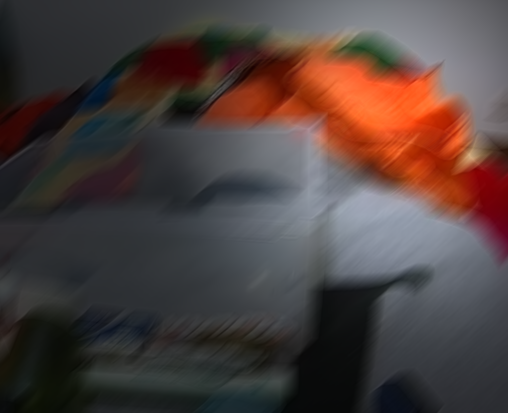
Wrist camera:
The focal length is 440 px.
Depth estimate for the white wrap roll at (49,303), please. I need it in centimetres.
approximately 21.5 centimeters
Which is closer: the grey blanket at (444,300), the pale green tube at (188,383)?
the pale green tube
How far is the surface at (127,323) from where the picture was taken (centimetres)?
approximately 24.8 centimeters
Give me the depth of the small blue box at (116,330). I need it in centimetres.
approximately 24.2 centimeters
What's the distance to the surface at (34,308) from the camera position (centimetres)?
approximately 21.1 centimeters
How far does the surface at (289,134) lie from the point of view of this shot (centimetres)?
approximately 35.0 centimeters
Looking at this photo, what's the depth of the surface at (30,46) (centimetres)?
approximately 174.0 centimeters
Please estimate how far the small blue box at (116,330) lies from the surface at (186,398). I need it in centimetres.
approximately 6.7 centimeters
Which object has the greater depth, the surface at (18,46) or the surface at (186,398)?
the surface at (18,46)
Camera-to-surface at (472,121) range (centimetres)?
approximately 184.6 centimeters
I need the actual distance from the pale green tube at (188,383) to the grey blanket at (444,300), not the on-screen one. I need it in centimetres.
approximately 17.1 centimeters
